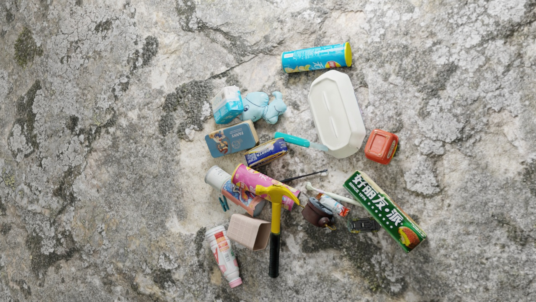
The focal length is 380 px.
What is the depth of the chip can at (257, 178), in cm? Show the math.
Edges: (233, 172), (294, 201)
Actual size across the line of sight ≈ 20.9 cm
Apparent size = sqrt((294 - 233)^2 + (201 - 172)^2) = 68 px
Depth = focal length * actual size / apparent size = 380 * 20.9 / 68 = 116.8 cm
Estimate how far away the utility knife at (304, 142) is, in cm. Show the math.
Edges: (274, 135), (328, 149)
Actual size across the line of sight ≈ 17.3 cm
Apparent size = sqrt((328 - 274)^2 + (149 - 135)^2) = 56 px
Depth = focal length * actual size / apparent size = 380 * 17.3 / 56 = 117.4 cm
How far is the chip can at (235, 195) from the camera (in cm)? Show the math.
Edges: (207, 171), (261, 210)
Actual size across the line of sight ≈ 21.9 cm
Apparent size = sqrt((261 - 207)^2 + (210 - 171)^2) = 67 px
Depth = focal length * actual size / apparent size = 380 * 21.9 / 67 = 124.2 cm
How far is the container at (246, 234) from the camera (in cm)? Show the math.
Edges: (228, 227), (268, 238)
Actual size across the line of sight ≈ 13.3 cm
Apparent size = sqrt((268 - 228)^2 + (238 - 227)^2) = 41 px
Depth = focal length * actual size / apparent size = 380 * 13.3 / 41 = 123.3 cm
